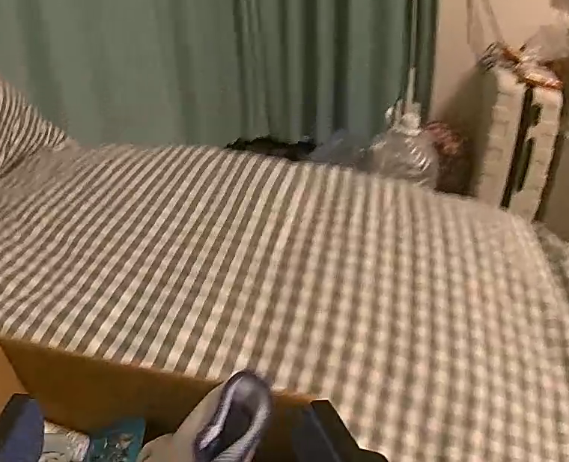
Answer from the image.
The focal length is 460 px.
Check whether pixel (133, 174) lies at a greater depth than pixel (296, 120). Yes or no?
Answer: No
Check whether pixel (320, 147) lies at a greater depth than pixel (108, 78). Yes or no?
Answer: Yes
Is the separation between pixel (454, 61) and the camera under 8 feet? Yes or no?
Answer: Yes
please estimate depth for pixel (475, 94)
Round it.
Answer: 6 feet
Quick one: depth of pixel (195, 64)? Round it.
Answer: 6 feet
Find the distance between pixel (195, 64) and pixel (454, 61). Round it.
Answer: 4 feet
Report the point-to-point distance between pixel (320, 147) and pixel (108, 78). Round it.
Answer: 4 feet
